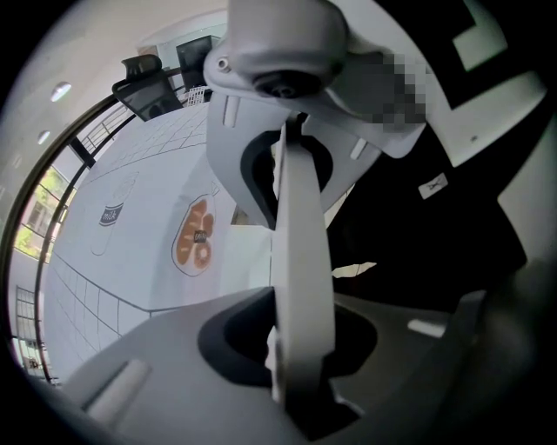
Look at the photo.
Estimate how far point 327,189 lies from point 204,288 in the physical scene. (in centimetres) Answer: 27.7 centimetres
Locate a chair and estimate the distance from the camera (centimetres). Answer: 299,260, 6.4 centimetres
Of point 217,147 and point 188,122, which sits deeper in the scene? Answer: point 188,122
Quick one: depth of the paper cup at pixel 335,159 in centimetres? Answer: no paper cup visible
